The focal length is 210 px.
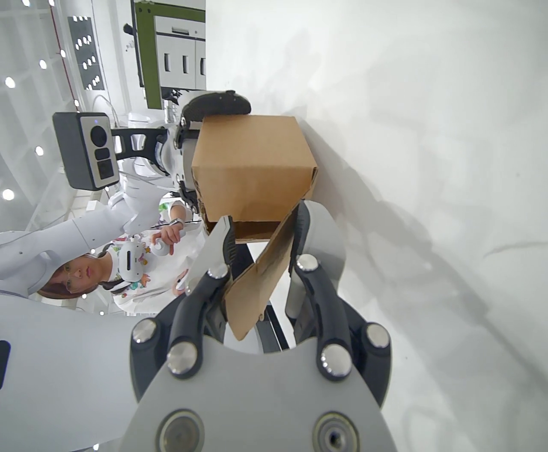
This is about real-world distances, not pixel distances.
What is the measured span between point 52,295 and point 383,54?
1.08 meters

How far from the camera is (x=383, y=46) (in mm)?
104

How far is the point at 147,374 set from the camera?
0.181 ft

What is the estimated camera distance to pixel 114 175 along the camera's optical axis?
0.630 feet

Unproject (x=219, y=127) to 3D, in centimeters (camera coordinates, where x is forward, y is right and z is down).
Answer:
(16.9, -4.1, -7.1)

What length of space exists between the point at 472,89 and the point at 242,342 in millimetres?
523

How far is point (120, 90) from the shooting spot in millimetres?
4919

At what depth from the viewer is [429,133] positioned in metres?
0.09

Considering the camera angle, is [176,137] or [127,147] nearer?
[176,137]

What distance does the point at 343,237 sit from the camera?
0.16 meters

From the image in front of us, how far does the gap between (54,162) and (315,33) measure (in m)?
6.92

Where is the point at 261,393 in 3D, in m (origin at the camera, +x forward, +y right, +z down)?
(0.050, -0.002, 0.047)

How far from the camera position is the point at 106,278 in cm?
78.3

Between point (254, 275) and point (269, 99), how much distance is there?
21.3 centimetres

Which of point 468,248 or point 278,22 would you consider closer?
point 468,248

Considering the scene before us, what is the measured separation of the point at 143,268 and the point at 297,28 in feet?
3.04

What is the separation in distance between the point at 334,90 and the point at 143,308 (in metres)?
0.99

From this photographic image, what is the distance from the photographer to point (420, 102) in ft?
0.30

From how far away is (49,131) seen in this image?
14.334ft

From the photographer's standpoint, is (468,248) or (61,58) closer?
(468,248)

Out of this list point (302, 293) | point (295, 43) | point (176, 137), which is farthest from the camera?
point (176, 137)

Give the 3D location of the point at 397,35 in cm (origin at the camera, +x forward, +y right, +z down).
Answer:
(9.6, 6.6, -9.0)

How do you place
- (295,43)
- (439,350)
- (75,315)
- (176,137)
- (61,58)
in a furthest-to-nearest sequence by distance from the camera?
(61,58)
(75,315)
(176,137)
(295,43)
(439,350)
